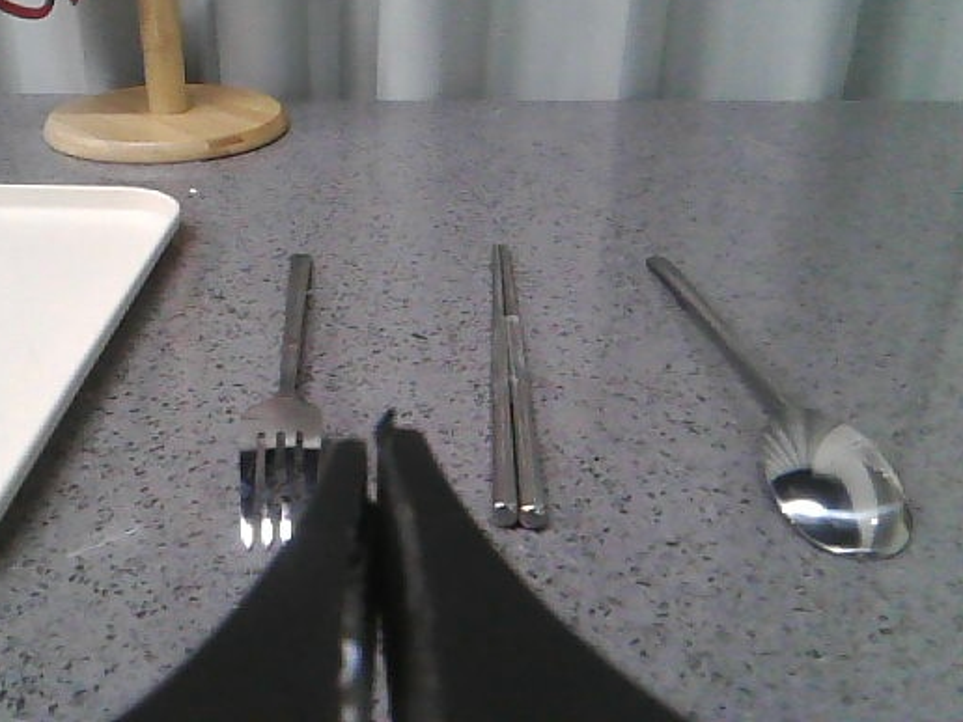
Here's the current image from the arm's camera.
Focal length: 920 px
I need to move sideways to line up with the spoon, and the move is 12.4 centimetres right.
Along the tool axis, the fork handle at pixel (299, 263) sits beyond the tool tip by 27.2 centimetres.
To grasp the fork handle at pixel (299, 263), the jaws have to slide left.
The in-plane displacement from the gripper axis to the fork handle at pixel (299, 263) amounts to 3.2 centimetres left and 7.3 centimetres down.
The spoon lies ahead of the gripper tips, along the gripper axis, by 12.0 centimetres.
